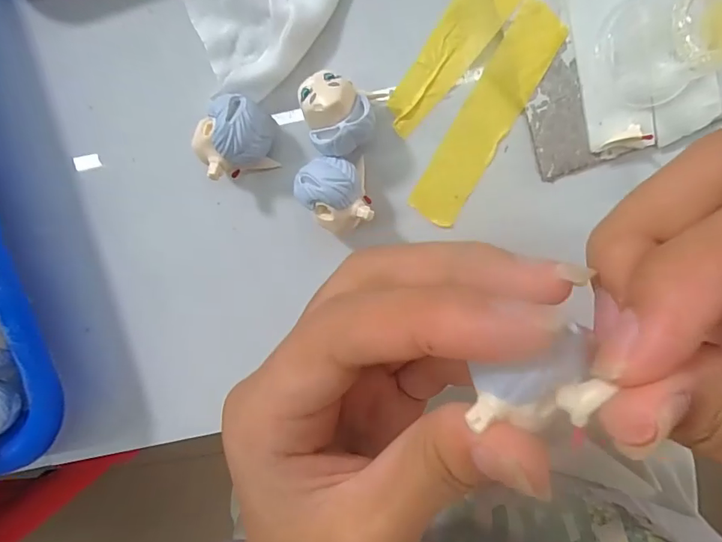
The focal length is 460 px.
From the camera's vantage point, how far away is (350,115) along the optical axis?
157mm

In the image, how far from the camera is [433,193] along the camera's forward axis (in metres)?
0.179

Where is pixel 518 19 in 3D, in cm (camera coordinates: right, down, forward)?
(5.6, -8.9, 16.3)

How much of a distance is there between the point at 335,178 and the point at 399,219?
35 millimetres

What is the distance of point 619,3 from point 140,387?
233mm

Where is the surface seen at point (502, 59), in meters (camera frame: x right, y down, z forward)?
(0.051, -0.076, 0.166)

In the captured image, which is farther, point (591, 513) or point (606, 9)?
point (591, 513)

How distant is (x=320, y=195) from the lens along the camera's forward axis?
15.7 centimetres

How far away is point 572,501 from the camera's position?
0.742 feet

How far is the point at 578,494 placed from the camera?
8.94 inches

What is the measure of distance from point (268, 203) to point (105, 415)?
11.6 cm

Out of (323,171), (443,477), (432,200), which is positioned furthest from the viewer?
(432,200)

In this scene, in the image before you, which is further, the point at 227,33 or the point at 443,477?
the point at 227,33

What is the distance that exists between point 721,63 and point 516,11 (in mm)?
76

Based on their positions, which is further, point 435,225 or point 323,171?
point 435,225

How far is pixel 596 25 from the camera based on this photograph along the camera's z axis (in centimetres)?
16.1

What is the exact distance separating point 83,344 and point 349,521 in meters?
0.140

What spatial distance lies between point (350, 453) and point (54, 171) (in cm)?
15.0

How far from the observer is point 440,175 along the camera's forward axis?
17.8 cm

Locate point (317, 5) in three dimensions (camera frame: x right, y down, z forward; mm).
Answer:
(-15, -92, 161)

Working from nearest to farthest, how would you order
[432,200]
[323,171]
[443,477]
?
[443,477] < [323,171] < [432,200]

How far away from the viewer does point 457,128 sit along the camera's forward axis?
17.5 centimetres

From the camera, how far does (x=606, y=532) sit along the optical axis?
211 mm
